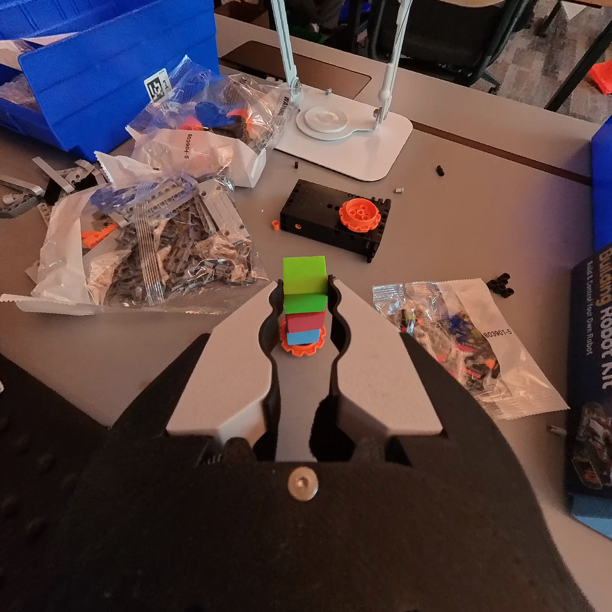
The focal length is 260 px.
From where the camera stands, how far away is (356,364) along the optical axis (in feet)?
0.265

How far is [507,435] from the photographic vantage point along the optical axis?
19.8cm

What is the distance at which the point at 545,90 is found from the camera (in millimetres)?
2013

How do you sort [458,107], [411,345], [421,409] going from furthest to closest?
[458,107]
[411,345]
[421,409]

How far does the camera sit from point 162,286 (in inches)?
8.89

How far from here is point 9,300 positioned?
0.594 ft

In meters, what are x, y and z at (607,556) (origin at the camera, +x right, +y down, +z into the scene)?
(0.196, 0.163, 0.167)

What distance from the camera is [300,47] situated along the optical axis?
491 mm

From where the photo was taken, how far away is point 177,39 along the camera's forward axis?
1.088ft

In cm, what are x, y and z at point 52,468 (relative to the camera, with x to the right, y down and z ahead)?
(-15.4, 9.9, 15.6)

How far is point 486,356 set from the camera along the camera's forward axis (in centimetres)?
21.8

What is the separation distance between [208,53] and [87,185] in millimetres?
275

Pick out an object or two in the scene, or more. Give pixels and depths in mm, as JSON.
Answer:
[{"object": "bright green block", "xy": [304, 274], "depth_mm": 145}, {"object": "black box", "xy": [334, 215], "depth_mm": 262}, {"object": "orange gear", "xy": [302, 351], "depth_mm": 211}]

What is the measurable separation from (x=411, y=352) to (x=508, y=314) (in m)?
0.227

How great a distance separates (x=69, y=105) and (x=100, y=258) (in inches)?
7.18

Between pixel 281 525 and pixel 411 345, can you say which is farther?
pixel 411 345

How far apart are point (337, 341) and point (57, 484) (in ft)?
0.621

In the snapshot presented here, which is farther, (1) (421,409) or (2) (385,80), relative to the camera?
(2) (385,80)
